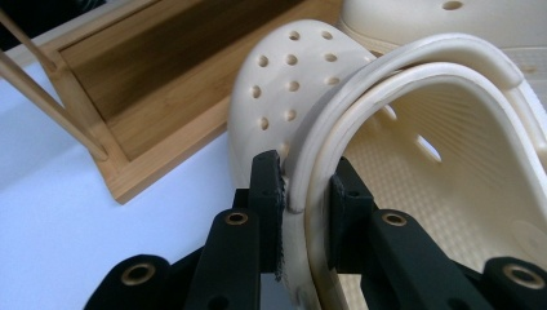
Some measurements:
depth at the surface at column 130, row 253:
6.9 inches
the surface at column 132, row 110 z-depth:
9.1 inches
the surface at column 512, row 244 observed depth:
4.3 inches
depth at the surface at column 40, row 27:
56.3 inches
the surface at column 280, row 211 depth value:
3.1 inches
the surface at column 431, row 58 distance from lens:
3.3 inches
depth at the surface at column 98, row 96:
9.7 inches
